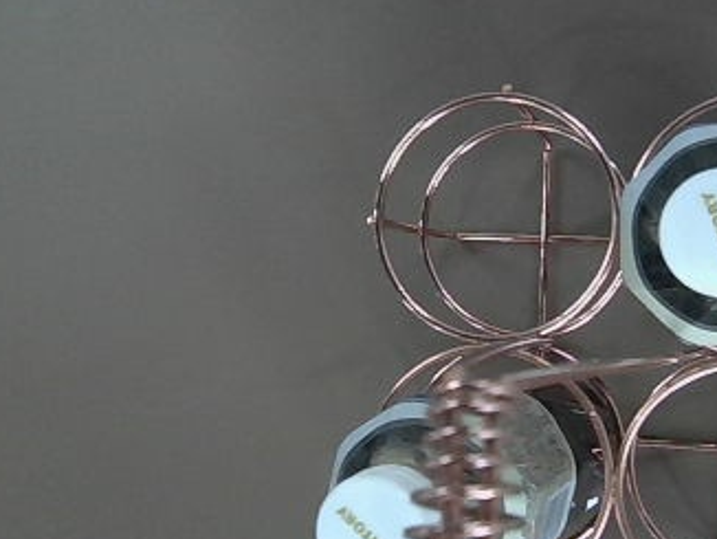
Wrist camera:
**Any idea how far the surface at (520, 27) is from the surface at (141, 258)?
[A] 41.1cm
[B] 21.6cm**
[B] 21.6cm

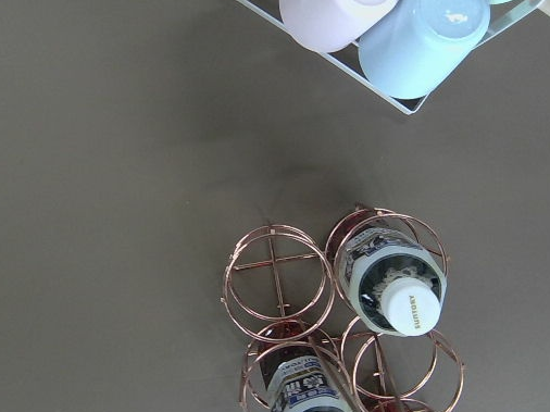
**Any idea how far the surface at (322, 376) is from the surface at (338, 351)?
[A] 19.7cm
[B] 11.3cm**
[B] 11.3cm

